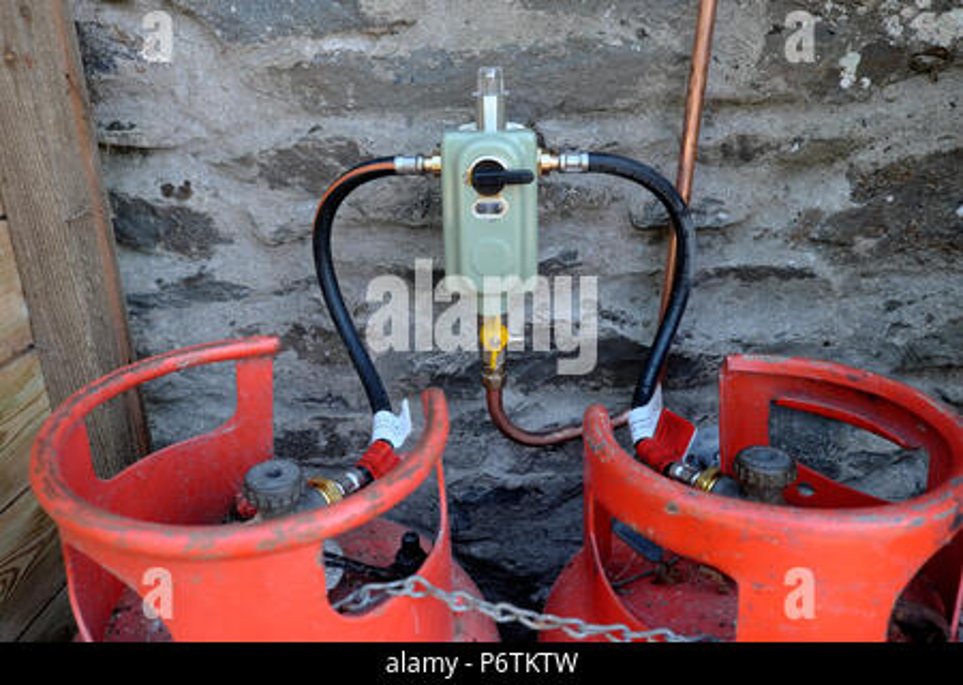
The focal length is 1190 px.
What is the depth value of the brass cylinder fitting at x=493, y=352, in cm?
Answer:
approx. 113.6 centimeters
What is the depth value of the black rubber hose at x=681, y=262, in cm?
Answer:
approx. 109.6 centimeters
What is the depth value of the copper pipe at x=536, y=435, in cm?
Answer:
approx. 124.0 centimeters
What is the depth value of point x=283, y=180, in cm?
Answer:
approx. 118.7 centimeters
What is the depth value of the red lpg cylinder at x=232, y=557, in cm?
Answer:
approx. 86.5 centimeters
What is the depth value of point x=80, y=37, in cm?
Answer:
approx. 115.2 centimeters
